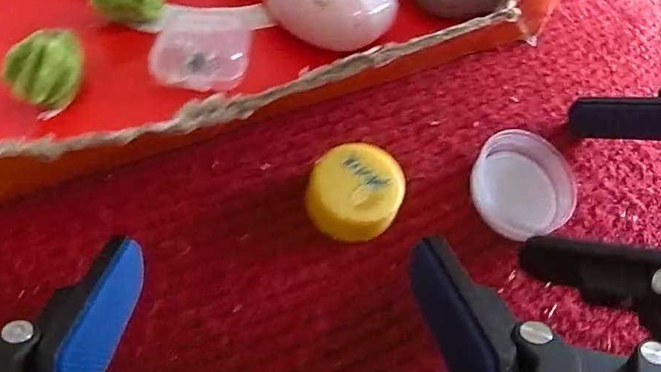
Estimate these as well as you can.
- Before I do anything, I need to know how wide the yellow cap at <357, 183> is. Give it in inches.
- about 1.1 in
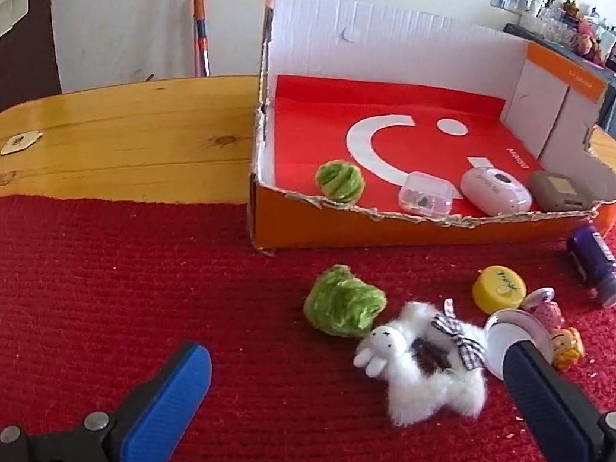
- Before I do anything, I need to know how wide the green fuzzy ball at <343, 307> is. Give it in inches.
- about 1.2 in
